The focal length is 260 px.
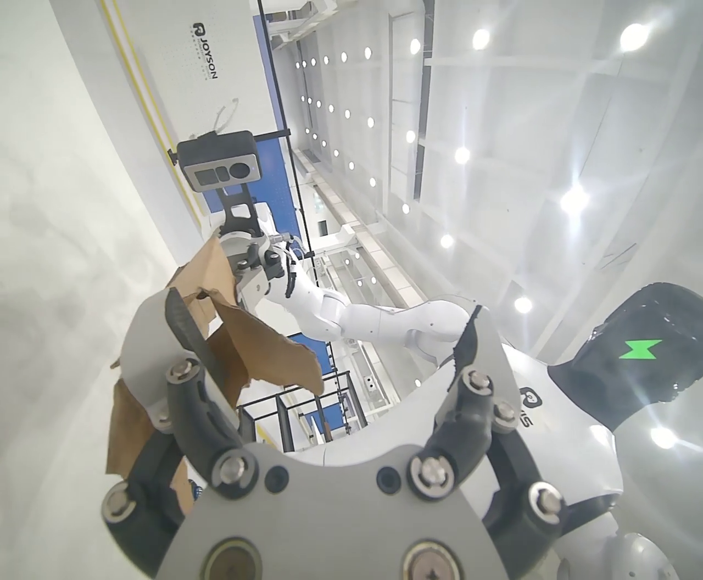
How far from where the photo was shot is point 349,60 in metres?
5.731

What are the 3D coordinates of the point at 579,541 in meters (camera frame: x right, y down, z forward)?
(0.329, 0.333, 0.307)

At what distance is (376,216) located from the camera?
6983 millimetres

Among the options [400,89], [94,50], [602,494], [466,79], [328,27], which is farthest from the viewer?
[328,27]

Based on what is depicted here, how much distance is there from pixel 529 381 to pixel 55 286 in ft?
2.014

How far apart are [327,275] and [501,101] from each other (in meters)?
4.883

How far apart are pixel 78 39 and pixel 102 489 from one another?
92.48 inches

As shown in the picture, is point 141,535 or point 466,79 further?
point 466,79

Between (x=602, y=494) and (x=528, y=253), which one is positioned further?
(x=528, y=253)

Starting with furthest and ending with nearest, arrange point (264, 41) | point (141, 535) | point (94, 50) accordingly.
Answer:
point (264, 41), point (94, 50), point (141, 535)

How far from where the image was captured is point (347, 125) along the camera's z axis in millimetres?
6661

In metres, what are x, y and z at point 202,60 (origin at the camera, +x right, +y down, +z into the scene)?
(-1.116, -1.968, 2.073)

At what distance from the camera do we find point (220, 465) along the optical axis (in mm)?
59

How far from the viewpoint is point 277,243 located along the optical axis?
344mm

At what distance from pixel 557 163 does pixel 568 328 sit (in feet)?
7.464

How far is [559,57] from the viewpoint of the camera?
2.704 metres

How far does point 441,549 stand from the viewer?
0.048m

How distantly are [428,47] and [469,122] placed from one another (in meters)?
1.482

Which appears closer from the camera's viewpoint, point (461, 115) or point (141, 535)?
point (141, 535)

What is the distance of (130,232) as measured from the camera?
16.37 inches

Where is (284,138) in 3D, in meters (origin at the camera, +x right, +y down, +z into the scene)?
(-0.541, -1.637, 2.712)

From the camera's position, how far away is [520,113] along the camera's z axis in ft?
10.881

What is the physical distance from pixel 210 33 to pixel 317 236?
17.378 ft
